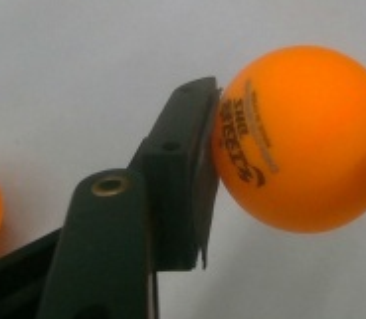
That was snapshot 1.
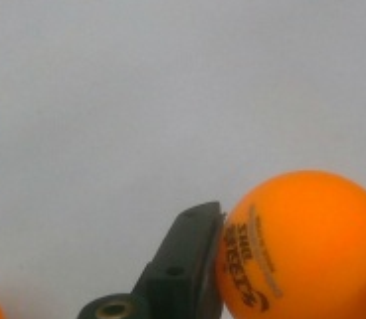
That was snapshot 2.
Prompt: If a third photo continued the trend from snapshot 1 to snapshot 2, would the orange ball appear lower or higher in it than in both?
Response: lower

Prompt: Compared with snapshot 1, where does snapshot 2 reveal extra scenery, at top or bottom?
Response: top

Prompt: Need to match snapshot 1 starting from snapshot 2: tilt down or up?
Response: down

